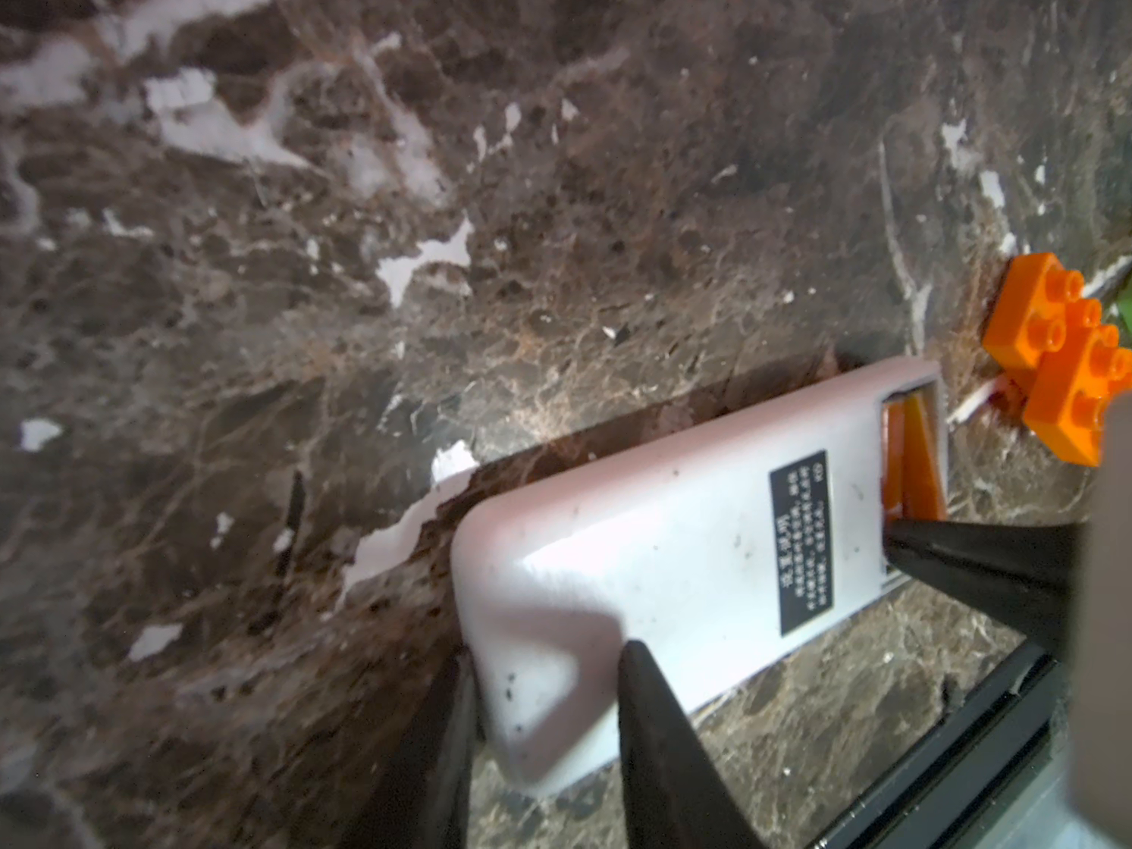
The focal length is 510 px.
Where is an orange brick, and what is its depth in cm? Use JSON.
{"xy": [1086, 373], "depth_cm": 15.5}
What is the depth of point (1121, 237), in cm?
19.7
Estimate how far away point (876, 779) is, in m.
0.164
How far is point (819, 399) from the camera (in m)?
0.116
